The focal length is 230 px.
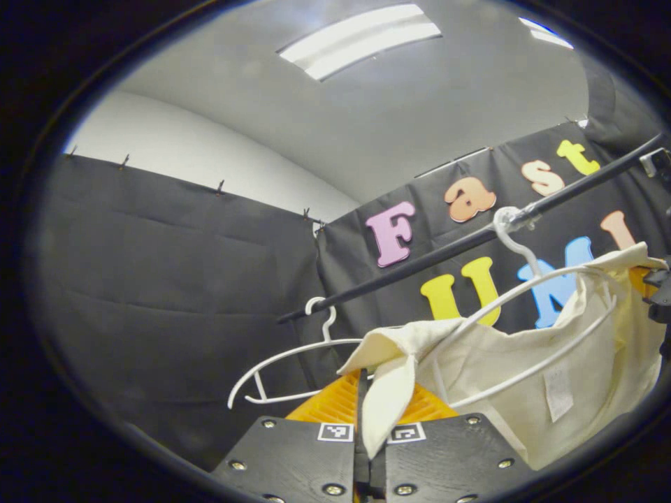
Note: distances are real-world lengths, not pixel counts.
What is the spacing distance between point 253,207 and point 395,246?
33.81 inches

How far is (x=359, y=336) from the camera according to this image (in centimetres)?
93.1

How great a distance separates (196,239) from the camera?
874 millimetres

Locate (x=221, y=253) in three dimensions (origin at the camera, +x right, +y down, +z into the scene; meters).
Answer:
(-0.525, 0.010, 0.934)

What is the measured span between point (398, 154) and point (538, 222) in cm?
229.6

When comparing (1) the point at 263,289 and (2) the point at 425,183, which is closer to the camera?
(1) the point at 263,289

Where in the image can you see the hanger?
[540, 279]

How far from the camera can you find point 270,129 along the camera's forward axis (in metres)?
2.276

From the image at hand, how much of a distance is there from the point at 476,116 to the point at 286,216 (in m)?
2.318

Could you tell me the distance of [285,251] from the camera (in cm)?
122.3

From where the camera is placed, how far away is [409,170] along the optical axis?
2.769 metres

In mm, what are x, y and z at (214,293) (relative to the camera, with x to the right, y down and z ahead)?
(-495, 187, 799)

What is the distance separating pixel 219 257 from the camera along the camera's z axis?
91.7cm

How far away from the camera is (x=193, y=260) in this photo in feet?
2.658

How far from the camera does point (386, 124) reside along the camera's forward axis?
6.887 ft

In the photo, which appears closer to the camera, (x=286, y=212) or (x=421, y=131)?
(x=286, y=212)

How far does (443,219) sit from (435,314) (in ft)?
1.666

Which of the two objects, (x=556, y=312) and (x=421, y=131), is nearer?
(x=556, y=312)
